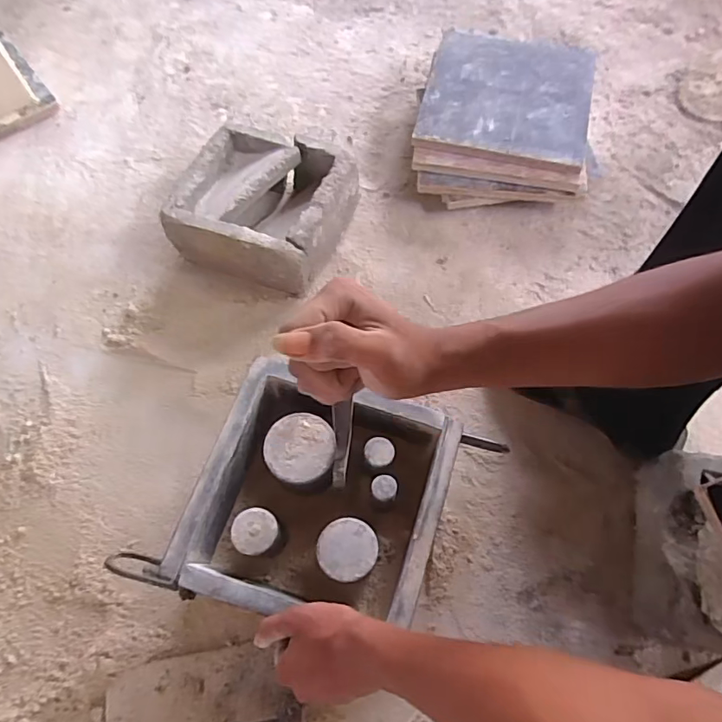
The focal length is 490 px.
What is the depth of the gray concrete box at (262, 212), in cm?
70.9
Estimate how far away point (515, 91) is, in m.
0.76
